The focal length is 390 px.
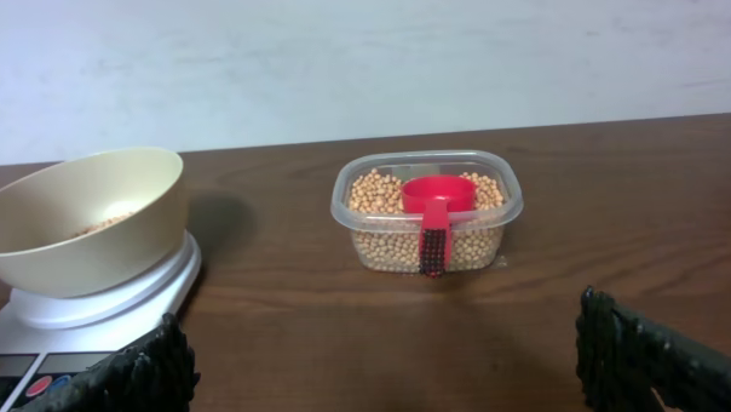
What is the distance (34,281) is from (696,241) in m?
0.543

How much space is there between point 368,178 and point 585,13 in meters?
0.376

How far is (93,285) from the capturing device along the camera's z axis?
29.8 cm

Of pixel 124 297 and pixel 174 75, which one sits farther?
pixel 174 75

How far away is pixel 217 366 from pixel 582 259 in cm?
31.6

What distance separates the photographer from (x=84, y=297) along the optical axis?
12.14 inches

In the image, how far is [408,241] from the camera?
318 mm

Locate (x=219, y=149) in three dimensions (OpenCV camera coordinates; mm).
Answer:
(-235, -91, 634)

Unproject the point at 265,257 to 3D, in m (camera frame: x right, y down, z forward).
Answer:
(-0.099, 0.051, 0.392)

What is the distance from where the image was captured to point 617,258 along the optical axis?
343 millimetres

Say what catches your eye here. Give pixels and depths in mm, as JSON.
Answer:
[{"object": "tub", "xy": [501, 218], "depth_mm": 298}, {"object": "bowl", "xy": [85, 218], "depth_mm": 393}]

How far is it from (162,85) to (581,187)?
588 mm

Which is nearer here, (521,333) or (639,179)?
(521,333)

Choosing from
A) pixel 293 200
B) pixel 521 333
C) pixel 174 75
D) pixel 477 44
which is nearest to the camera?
pixel 521 333

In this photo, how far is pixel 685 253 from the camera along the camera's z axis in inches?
13.43

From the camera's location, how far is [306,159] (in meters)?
0.574

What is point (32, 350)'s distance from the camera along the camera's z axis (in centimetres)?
29.2

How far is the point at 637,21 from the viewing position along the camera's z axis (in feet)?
1.642
